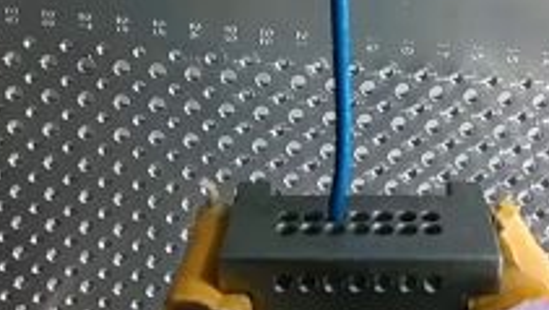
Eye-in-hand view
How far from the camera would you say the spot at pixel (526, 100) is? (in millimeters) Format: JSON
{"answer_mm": 437}
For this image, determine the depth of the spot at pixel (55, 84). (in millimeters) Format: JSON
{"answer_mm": 457}
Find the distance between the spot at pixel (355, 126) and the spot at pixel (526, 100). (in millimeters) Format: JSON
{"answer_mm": 100}
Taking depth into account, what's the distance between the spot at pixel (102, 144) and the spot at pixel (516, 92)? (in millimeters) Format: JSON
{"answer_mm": 241}
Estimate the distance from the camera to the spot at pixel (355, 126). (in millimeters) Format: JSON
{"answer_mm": 451}
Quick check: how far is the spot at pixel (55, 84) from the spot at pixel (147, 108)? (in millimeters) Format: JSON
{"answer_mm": 52}
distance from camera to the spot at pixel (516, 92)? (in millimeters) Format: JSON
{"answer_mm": 437}
